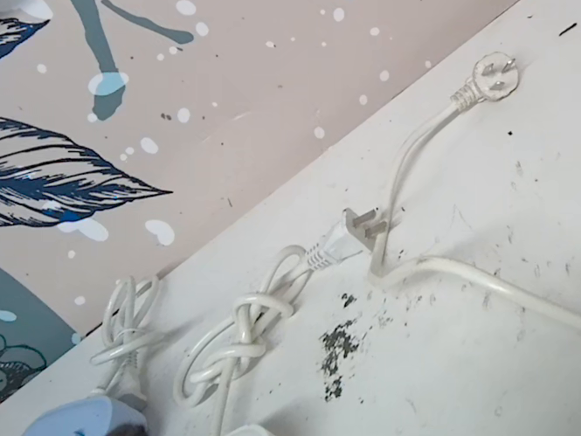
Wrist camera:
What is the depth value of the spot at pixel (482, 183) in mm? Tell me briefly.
Somewhere near 357 mm.
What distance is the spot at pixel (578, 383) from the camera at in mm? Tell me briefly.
Around 235 mm.
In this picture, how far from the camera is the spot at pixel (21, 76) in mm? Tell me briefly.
The camera is 529 mm from the spot at pixel (21, 76).
